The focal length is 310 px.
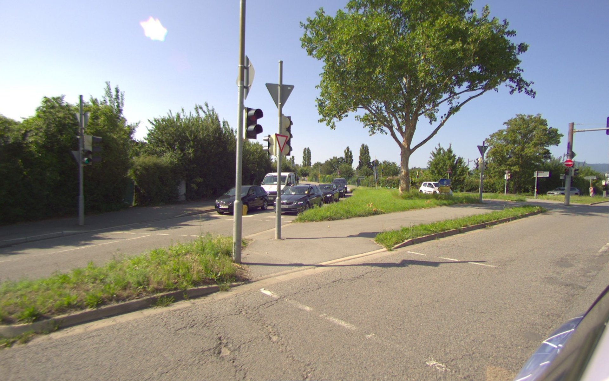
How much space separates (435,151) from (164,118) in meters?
43.2

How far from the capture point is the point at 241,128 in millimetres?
5954

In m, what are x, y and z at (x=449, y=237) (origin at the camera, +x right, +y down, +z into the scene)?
(4.42, 1.43, 9.33)

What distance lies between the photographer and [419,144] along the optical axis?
2229cm

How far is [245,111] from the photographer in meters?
6.00

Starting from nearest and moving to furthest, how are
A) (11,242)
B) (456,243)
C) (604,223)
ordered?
(456,243) < (11,242) < (604,223)

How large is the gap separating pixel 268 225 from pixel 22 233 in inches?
317

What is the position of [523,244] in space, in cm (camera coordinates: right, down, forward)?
(572, 142, 807)

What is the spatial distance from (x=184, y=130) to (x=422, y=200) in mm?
16638

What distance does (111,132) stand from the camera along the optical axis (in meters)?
15.1

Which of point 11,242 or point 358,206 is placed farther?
point 358,206

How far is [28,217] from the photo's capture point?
1224 centimetres

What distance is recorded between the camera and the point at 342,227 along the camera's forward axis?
1100 cm

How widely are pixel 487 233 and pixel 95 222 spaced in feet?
48.3

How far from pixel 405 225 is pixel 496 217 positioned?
14.4 feet

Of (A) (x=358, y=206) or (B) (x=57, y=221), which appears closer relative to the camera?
(B) (x=57, y=221)

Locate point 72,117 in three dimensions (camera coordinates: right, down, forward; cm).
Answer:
(-956, -278, 1321)

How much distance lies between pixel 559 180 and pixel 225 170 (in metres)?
57.3

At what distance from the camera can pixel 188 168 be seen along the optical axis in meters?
20.8

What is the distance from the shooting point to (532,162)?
49.1 m

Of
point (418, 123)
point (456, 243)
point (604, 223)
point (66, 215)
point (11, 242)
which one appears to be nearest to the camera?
point (456, 243)

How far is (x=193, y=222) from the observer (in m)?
13.4

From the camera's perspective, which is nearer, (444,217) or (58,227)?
(58,227)
